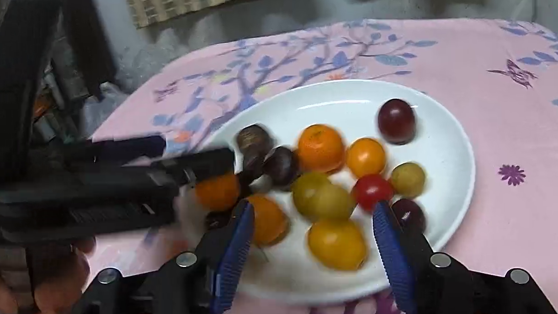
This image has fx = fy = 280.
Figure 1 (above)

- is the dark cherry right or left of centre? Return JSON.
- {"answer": "right"}
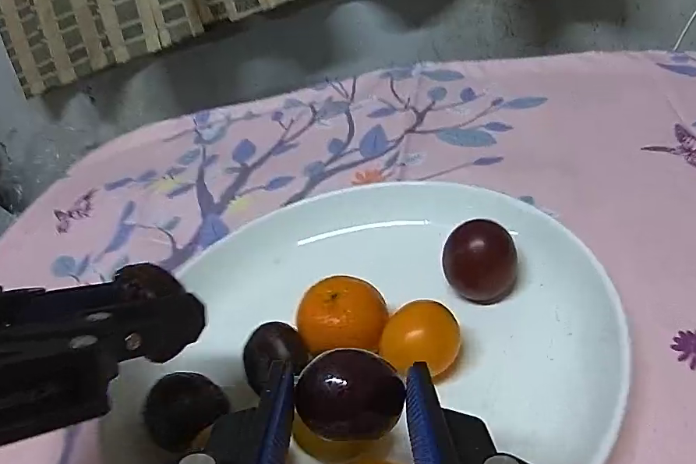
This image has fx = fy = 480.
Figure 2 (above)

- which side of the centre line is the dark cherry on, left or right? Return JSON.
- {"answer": "right"}
